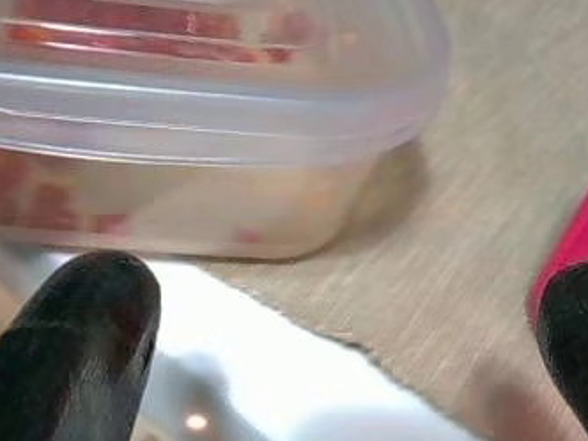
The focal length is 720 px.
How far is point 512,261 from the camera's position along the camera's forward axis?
0.660ft

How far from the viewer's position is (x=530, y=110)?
266 millimetres

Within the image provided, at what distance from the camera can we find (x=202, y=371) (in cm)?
16.8

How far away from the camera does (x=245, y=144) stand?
0.156 m

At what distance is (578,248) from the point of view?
14.0cm

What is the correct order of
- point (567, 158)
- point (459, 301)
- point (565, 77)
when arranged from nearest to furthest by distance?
point (459, 301) < point (567, 158) < point (565, 77)

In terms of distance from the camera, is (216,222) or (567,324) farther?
(216,222)

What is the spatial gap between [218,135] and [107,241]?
5.0cm

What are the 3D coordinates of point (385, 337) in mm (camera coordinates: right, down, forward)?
(23, 29, 175)

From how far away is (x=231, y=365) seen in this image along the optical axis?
16.8cm

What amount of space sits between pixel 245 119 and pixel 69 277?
0.073 meters

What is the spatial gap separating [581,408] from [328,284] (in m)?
0.097

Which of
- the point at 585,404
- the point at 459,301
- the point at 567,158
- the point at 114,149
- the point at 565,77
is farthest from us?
the point at 565,77

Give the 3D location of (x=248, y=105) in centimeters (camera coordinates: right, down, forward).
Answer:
(-0.9, -2.4, 14.9)

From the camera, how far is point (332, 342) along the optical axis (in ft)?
0.569

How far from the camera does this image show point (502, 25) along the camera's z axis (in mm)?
322

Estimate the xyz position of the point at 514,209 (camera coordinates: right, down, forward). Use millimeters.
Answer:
(68, -3, 219)

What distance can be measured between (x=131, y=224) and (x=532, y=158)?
0.457 ft

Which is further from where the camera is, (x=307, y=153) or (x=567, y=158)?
(x=567, y=158)

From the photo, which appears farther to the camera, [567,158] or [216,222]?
[567,158]

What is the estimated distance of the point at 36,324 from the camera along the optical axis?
0.244 ft

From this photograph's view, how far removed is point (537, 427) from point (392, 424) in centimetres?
3.3
